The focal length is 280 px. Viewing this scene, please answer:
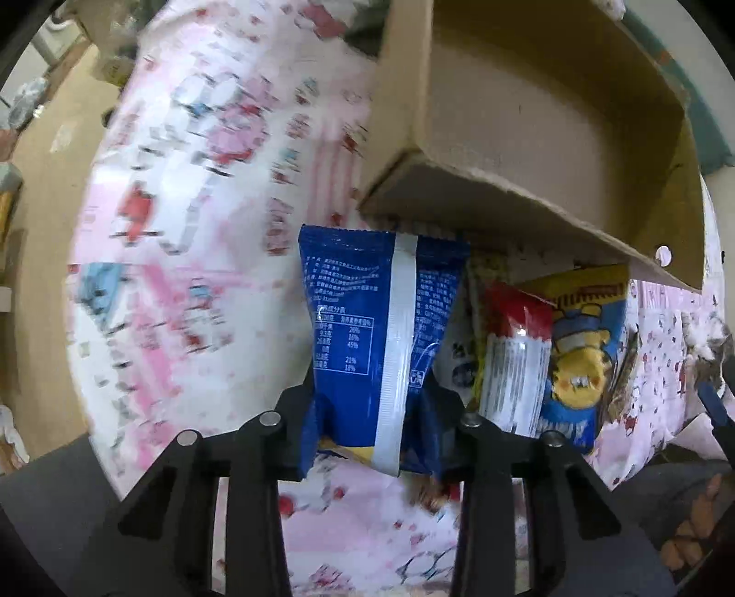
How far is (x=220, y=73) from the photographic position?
0.463 ft

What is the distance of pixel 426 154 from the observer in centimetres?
6.3

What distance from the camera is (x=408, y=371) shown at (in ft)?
0.297

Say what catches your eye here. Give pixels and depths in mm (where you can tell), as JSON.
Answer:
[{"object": "wooden floor", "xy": [50, 152]}, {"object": "blue packet", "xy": [367, 331], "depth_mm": 93}]

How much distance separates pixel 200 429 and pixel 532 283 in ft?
0.679

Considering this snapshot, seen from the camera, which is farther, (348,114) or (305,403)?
(348,114)

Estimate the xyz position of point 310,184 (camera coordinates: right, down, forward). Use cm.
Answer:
(-3.3, -6.1, 14.7)

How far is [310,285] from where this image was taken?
3.99 inches

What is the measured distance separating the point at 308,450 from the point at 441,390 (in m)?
0.049

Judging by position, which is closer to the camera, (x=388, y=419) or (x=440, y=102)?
(x=388, y=419)

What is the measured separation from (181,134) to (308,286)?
14.7 cm

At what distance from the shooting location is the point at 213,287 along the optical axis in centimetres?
13.3

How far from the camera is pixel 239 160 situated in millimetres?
139

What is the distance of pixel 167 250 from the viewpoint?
0.127 meters

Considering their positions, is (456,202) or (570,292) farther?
(570,292)

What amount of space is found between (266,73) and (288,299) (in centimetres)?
16.7

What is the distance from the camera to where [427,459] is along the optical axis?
7.5 centimetres

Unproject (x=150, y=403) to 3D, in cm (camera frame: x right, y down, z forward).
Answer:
(-12.6, 6.3, 11.8)
